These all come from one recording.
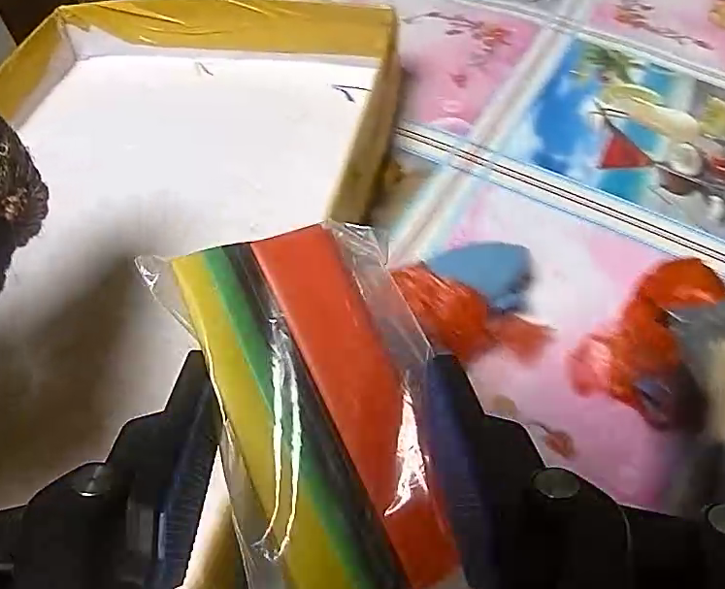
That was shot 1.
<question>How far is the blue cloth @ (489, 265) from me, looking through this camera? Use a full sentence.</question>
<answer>The blue cloth @ (489, 265) sits 22.2 centimeters from the camera.</answer>
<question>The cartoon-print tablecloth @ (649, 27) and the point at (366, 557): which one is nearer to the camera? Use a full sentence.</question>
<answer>Comparing the cartoon-print tablecloth @ (649, 27) and the point at (366, 557), the smaller distance from the camera belongs to the point at (366, 557).</answer>
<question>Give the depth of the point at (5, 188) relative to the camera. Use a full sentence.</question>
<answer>Measured from the camera, the point at (5, 188) is 16.5 centimeters away.</answer>
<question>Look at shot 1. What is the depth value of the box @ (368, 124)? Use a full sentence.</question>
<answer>The depth of the box @ (368, 124) is 25.0 centimeters.</answer>
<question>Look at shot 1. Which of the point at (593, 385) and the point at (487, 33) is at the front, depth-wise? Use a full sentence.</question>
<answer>Out of the point at (593, 385) and the point at (487, 33), closest to the camera is the point at (593, 385).</answer>
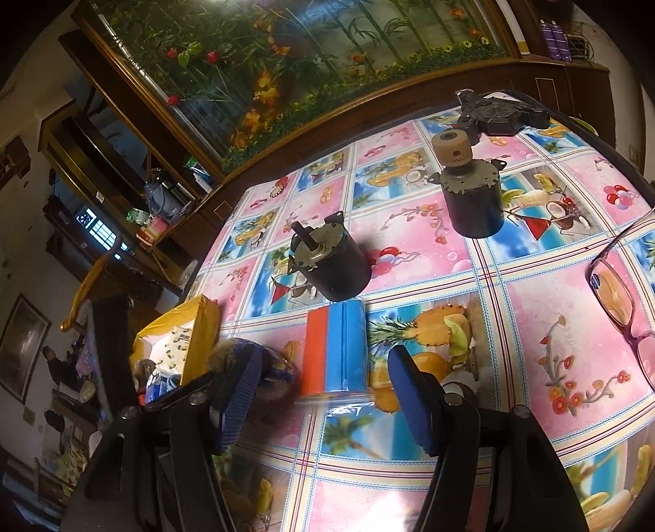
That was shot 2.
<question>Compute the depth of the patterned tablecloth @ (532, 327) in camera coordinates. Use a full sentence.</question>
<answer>From the look of it, the patterned tablecloth @ (532, 327) is 13.3 centimeters from the camera.</answer>
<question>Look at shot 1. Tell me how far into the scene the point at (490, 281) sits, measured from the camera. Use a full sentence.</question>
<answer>The point at (490, 281) lies at roughly 21.9 centimeters from the camera.</answer>
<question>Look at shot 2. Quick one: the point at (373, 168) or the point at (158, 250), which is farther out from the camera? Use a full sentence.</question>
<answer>Of the point at (158, 250) and the point at (373, 168), the one farther from the camera is the point at (158, 250).</answer>
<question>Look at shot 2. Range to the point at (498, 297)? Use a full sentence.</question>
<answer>The point at (498, 297) appears at a camera distance of 16.3 centimeters.</answer>
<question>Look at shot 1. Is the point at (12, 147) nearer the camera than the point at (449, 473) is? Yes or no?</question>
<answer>no</answer>
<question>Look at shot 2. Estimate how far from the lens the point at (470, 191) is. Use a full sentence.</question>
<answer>The point at (470, 191) has a depth from the camera of 17.0 centimeters.</answer>
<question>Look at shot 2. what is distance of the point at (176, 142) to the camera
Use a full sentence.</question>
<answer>The camera sees the point at (176, 142) at a depth of 132.8 centimeters.</answer>
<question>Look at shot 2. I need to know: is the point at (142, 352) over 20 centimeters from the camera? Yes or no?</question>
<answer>yes</answer>
